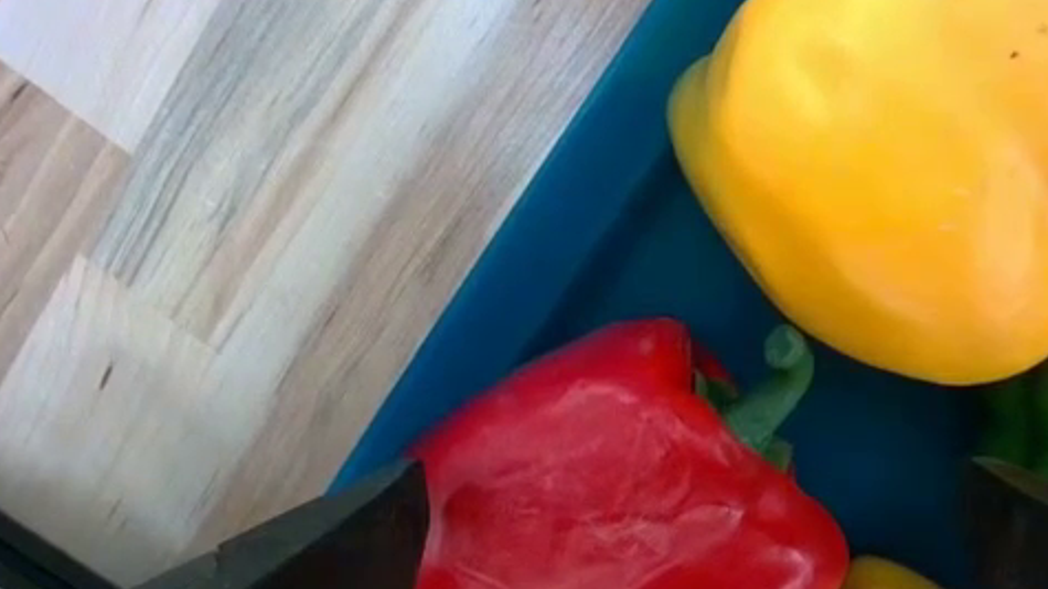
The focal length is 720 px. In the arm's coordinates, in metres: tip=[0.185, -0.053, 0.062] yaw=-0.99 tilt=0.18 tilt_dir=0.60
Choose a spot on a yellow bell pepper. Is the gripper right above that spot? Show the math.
Yellow bell pepper: pixel (945, 122)
Where the gripper would land: (688, 477)
Error right in the picture ≈ 0.035 m
Error up in the picture ≈ 0.055 m
Picture right, in the arm's axes = (cos(yaw), sin(yaw)) = (cos(-0.99), sin(-0.99)) = (0.549, -0.836)
Picture up, in the arm's axes = (-sin(yaw), cos(yaw)) = (0.836, 0.549)
Move = error right × picture right + error up × picture up = 0.035 × (0.549, -0.836) + 0.055 × (0.836, 0.549) = (0.065, 0.001) m
Goal = tip + move = (0.185, -0.053) + (0.065, 0.001) = (0.250, -0.052) m
Length of the move = √(0.065² + 0.001²) = 0.065 m
Lined up (within 0.02 m)? 0.065 ≥ 0.02, so no
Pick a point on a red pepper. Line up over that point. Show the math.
Red pepper: pixel (636, 559)
Where the gripper would land: (688, 477)
Error right in the picture ≈ -0.009 m
Error up in the picture ≈ -0.013 m
Picture right, in the arm's axes = (cos(yaw), sin(yaw)) = (cos(-0.99), sin(-0.99)) = (0.549, -0.836)
Picture up, in the arm's axes = (-sin(yaw), cos(yaw)) = (0.836, 0.549)
Move = error right × picture right + error up × picture up = -0.009 × (0.549, -0.836) + (-0.013) × (0.836, 0.549) = (-0.016, 0.000) m
Goal = tip + move = (0.185, -0.053) + (-0.016, 0.000) = (0.169, -0.053) m
Length of the move = √((-0.016)² + 0.000²) = 0.016 m
Lined up to begin with (within 0.02 m)? 0.016 < 0.02, so yes
